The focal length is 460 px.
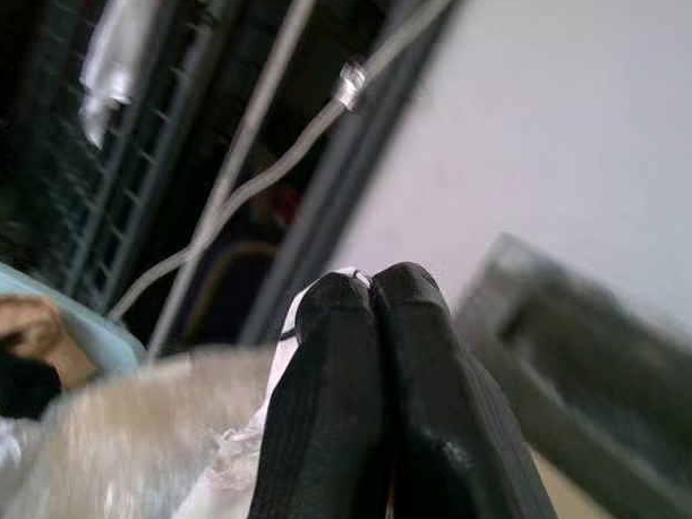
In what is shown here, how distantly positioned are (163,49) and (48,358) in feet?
2.632

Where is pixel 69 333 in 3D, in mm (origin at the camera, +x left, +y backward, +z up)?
(382, -626, -102)

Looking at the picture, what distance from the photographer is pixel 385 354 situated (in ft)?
0.229

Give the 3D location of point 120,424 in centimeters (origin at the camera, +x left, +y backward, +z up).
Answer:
(13.9, -27.9, -10.1)

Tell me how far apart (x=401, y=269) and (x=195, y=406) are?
0.819 ft

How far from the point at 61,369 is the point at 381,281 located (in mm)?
626

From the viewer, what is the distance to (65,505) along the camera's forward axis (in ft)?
0.820

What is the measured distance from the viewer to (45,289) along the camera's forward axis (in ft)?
2.208

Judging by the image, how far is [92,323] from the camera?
0.647 metres

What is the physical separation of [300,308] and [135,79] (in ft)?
4.046

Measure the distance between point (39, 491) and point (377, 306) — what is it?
304 mm

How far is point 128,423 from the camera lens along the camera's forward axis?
280 millimetres

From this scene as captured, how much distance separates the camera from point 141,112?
3.792ft

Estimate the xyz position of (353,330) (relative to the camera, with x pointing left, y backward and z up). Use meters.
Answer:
(-0.001, -0.069, -0.011)

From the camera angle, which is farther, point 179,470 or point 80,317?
point 80,317

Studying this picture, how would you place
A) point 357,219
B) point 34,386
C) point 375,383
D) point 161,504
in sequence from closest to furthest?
point 375,383 < point 161,504 < point 34,386 < point 357,219

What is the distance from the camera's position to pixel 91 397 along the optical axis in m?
0.297

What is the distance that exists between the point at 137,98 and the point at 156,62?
0.102 meters

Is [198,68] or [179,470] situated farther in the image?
[198,68]

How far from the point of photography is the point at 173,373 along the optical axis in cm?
31.9

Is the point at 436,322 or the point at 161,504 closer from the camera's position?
the point at 436,322

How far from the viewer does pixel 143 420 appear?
28.3 cm

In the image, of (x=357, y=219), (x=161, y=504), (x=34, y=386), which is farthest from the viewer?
(x=357, y=219)
